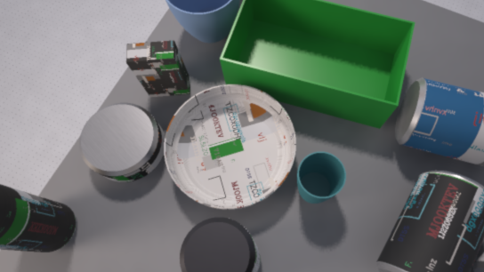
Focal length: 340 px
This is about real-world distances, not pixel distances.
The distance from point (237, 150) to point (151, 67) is 12.7 centimeters.
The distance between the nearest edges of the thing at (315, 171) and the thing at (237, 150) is 0.9 centimeters.
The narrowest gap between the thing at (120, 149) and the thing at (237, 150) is 1.0 centimeters.
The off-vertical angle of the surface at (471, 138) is 44 degrees.
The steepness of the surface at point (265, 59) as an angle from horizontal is 0 degrees.
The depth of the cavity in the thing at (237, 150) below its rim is 3.1 centimeters.
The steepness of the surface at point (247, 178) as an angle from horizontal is 0 degrees.
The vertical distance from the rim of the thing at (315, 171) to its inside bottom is 5.6 centimeters.
